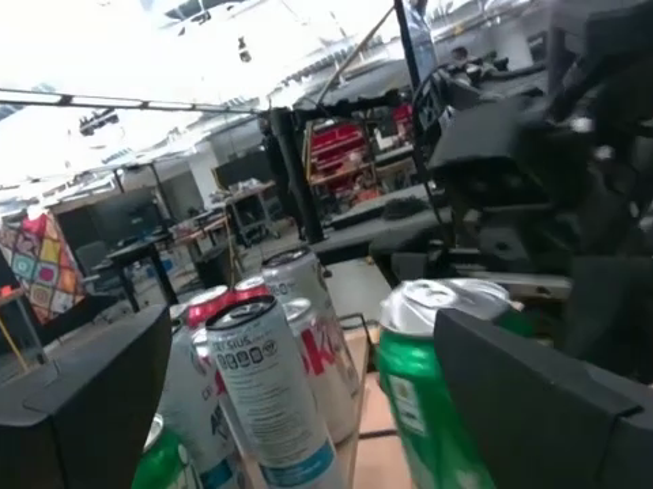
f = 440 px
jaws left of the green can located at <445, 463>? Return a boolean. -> true
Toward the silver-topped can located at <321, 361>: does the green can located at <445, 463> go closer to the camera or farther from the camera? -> farther
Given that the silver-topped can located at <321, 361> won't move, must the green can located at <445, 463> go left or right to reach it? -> left
